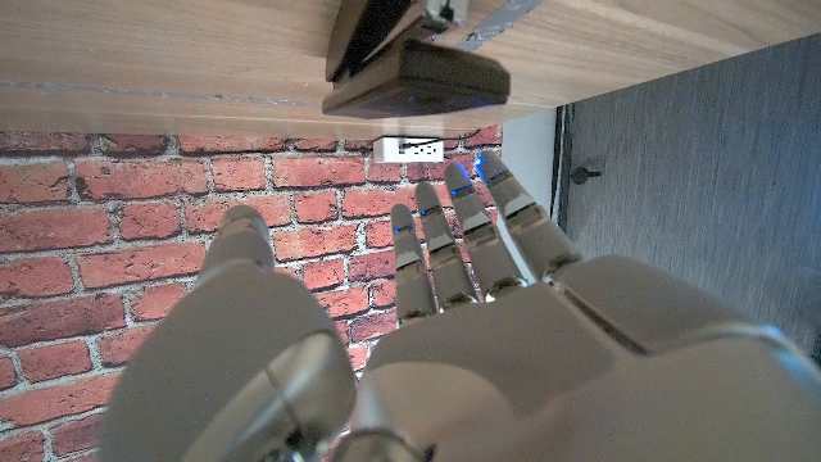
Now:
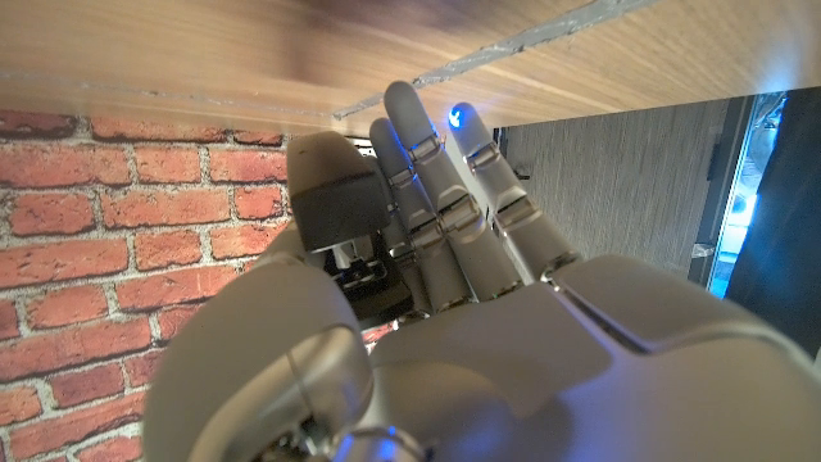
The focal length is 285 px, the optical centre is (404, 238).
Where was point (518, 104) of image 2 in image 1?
[598, 62]
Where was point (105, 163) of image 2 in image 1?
[189, 175]
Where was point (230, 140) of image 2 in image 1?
[290, 148]
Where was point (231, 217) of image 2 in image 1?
[292, 221]
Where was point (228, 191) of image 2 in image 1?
[289, 197]
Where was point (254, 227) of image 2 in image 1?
[312, 231]
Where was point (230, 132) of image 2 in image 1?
[290, 141]
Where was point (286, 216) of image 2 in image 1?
[341, 219]
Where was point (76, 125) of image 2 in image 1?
[167, 143]
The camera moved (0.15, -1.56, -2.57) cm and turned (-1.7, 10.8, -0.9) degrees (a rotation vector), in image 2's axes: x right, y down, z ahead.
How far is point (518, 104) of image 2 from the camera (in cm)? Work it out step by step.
Match in image 1: (598, 62)
Lens distortion: small, but non-square pixels can throw off triangulation
Estimated depth ~ 27.2 cm
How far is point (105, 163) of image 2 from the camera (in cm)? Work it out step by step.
Match in image 1: (189, 175)
Lens distortion: small
With the camera's turn undone = (189, 175) rotated by (1.7, -10.8, 0.9) degrees = (88, 149)
Shift in x = 88 - 105 = -17 px
Pixels from centre = 88 - 404 = -316 px
Depth = (focal length * move right - pixels from centre * move ahead) / shift = (285 * 0.15 - (-316) * (-2.57)) / (-17) = (42.75 - 812.12) / (-17) = -769.37 / (-17) = 45.3 cm
